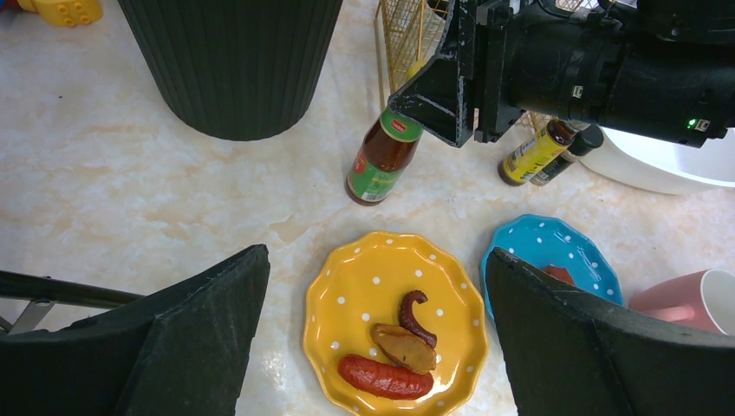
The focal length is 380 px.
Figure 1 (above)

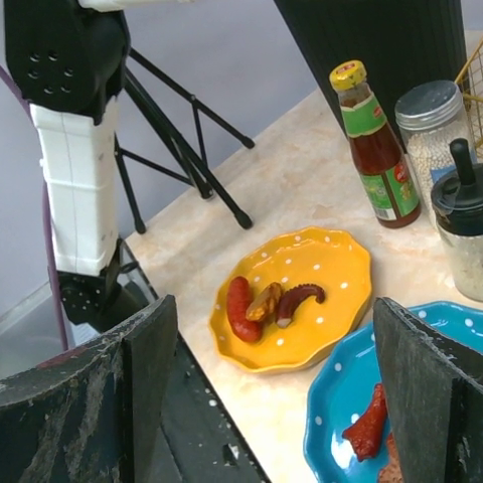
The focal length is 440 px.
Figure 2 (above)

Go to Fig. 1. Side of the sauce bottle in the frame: right.
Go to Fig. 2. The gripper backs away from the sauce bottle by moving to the left.
